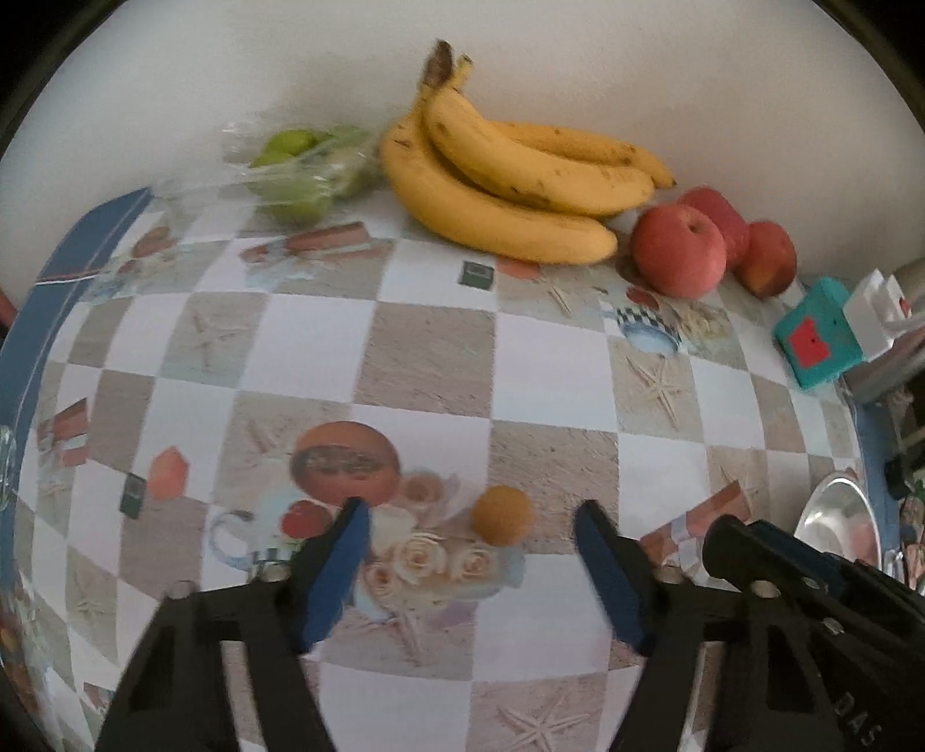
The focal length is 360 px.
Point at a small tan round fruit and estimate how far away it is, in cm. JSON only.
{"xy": [502, 515], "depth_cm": 13.5}
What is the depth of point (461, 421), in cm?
16.9
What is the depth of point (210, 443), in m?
0.148
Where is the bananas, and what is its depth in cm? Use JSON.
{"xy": [509, 180], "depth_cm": 17.8}
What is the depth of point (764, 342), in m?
0.233
